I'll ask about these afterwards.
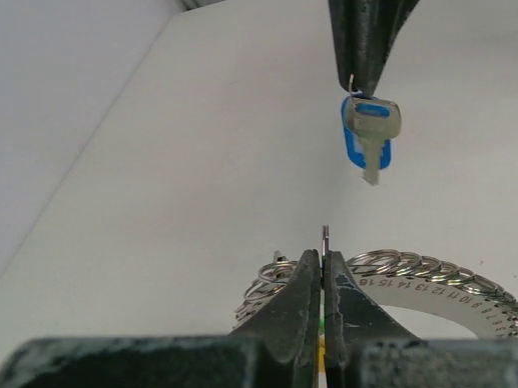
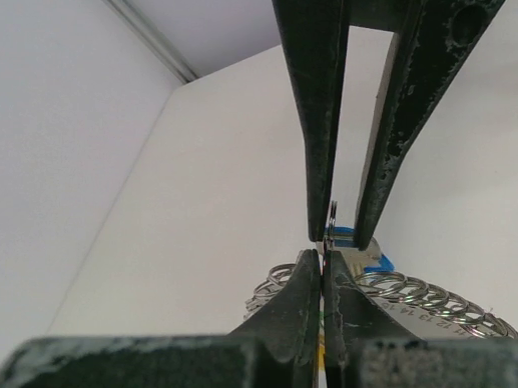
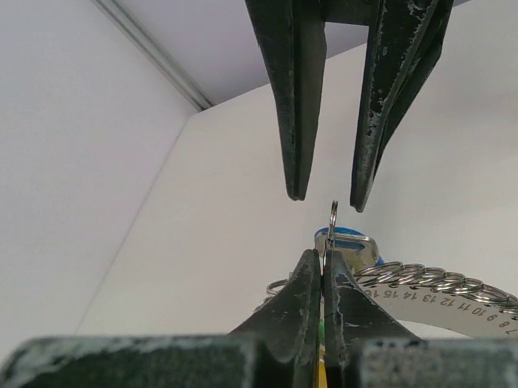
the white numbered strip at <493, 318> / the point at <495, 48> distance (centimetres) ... 47.4
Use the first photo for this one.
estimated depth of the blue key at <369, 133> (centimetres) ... 17.7
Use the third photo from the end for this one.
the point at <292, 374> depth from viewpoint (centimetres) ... 4.4
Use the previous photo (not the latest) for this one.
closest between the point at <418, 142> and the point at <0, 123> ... point at <418, 142>
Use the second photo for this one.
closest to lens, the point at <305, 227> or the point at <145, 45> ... point at <305, 227>
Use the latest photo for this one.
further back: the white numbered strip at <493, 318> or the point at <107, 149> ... point at <107, 149>
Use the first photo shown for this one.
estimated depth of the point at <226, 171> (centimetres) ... 53.9
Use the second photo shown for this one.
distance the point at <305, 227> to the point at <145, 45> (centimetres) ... 62.2
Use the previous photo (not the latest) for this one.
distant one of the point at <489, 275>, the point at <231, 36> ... point at <231, 36>
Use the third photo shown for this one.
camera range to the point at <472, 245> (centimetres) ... 36.8
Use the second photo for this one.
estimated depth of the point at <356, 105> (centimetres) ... 55.3
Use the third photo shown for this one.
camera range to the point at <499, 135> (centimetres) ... 42.5
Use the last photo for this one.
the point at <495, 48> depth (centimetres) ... 51.3
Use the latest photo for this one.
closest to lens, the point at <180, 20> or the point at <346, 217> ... point at <346, 217>
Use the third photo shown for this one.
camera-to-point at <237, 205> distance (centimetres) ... 65.4
